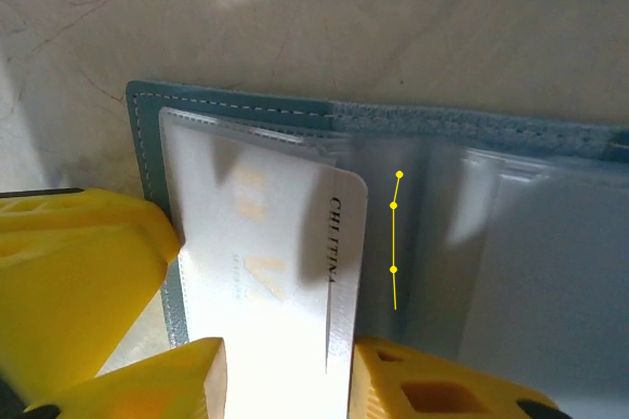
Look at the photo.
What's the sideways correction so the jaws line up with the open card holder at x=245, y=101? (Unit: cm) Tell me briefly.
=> Just about 0.8 centimetres left.
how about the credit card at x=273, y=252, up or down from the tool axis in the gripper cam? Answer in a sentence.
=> Move up in the image.
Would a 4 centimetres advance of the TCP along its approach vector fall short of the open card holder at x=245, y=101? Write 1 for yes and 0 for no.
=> 0
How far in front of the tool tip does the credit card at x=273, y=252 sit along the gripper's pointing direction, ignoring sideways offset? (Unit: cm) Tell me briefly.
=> 0.9 centimetres more.
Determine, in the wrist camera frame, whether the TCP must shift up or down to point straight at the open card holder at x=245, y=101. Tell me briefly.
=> Up, in the image.
